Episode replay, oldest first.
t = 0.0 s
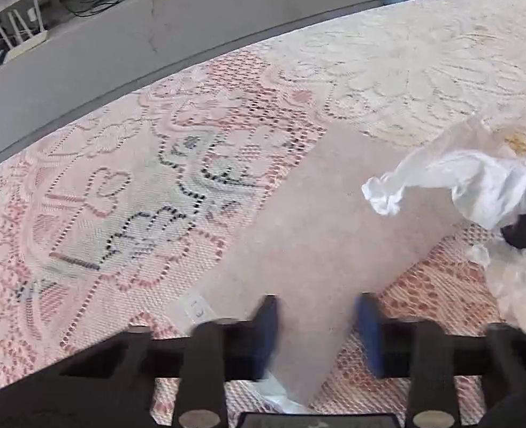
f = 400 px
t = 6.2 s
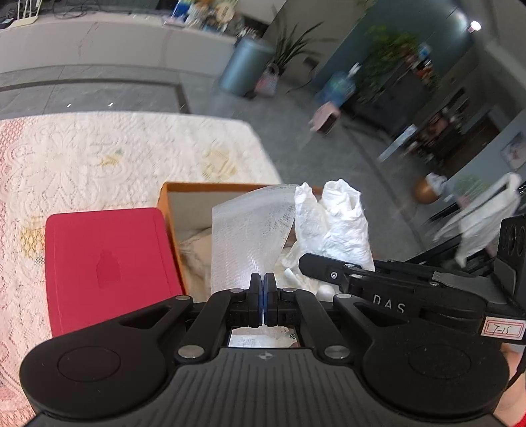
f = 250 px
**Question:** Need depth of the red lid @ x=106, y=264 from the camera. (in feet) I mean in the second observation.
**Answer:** Approx. 0.5ft

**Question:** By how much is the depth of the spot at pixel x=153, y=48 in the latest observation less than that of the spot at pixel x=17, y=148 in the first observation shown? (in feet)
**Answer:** 0.7ft

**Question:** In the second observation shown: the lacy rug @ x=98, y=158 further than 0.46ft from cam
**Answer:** Yes

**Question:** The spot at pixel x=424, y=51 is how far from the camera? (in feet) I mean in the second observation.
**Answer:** Approx. 6.3ft

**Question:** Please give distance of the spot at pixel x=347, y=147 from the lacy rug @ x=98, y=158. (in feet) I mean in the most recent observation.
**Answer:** Approx. 6.3ft

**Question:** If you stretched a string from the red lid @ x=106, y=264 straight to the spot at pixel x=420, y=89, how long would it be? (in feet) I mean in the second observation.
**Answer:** Approx. 10.7ft

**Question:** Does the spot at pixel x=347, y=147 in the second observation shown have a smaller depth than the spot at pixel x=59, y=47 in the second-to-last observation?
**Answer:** No

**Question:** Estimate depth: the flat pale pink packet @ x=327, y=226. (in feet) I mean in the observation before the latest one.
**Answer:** Approx. 0.7ft

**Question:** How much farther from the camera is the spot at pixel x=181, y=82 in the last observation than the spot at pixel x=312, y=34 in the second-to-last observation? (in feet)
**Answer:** 3.1ft

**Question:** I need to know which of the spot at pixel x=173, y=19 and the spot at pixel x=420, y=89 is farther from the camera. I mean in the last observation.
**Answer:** The spot at pixel x=420, y=89

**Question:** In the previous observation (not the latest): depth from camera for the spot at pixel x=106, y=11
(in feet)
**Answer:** Approx. 4.1ft

